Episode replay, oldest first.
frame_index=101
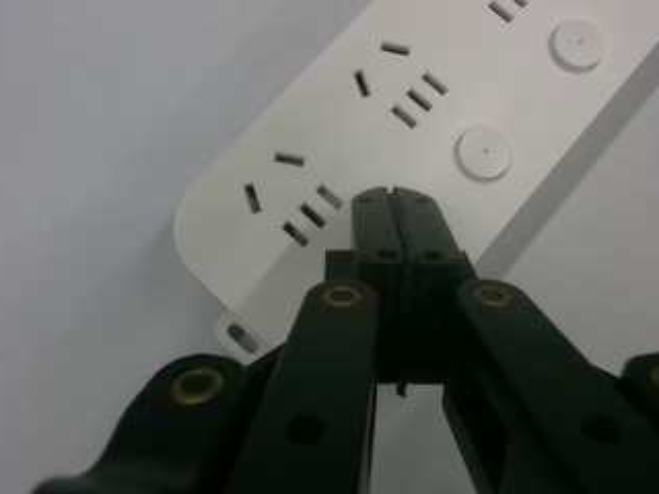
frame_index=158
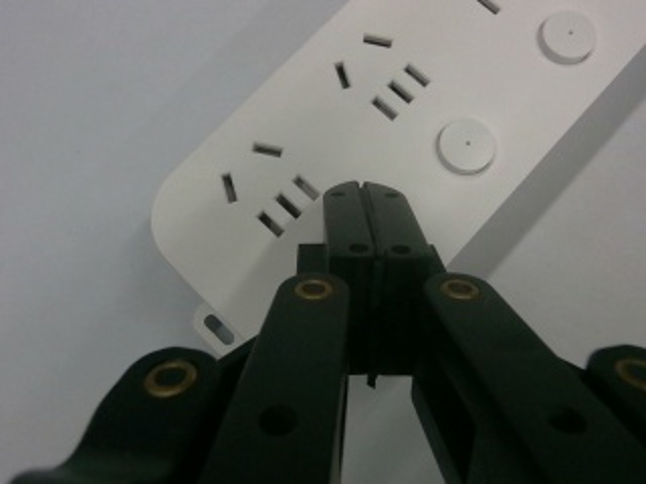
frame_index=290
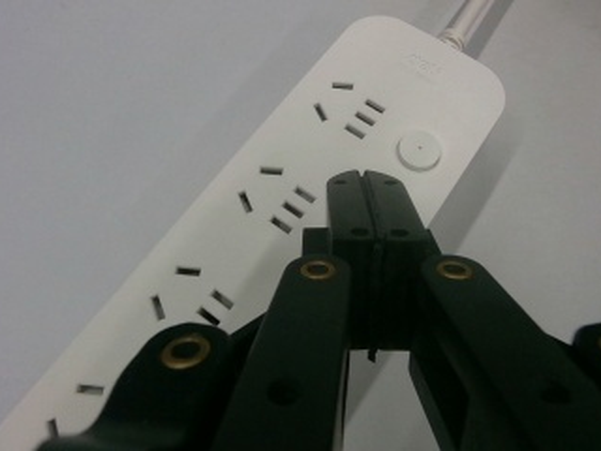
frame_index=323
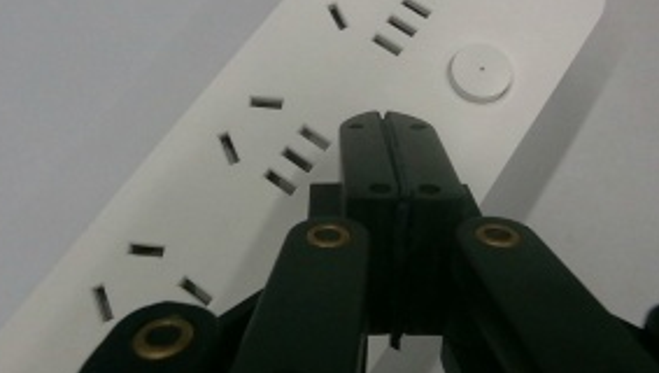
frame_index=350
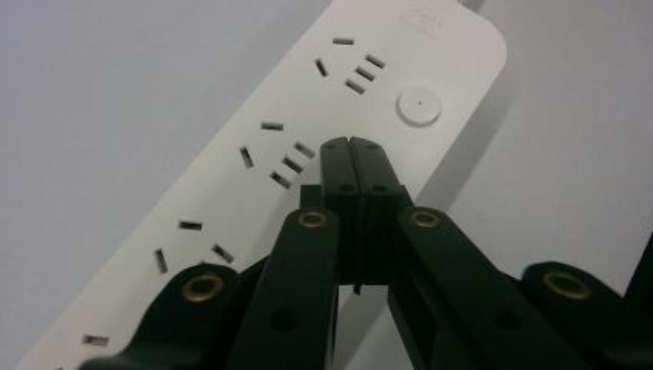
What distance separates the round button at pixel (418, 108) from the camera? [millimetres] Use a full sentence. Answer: The round button at pixel (418, 108) sits 114 mm from the camera.
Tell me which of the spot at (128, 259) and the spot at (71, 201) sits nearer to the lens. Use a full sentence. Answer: Of the spot at (128, 259) and the spot at (71, 201), the lower depth value goes to the spot at (128, 259).
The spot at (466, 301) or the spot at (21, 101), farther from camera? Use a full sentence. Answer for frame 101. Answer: Between the spot at (466, 301) and the spot at (21, 101), the more distant from the lens is the spot at (21, 101).
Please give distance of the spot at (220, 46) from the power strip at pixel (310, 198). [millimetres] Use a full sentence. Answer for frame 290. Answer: The power strip at pixel (310, 198) lies at a distance from the spot at (220, 46) of about 107 mm.
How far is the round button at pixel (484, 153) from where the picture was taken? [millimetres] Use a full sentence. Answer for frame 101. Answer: The round button at pixel (484, 153) sits 115 mm from the camera.
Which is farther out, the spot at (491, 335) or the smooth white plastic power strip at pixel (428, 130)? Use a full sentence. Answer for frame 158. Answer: Given the spot at (491, 335) and the smooth white plastic power strip at pixel (428, 130), the farther one from the lens is the smooth white plastic power strip at pixel (428, 130).
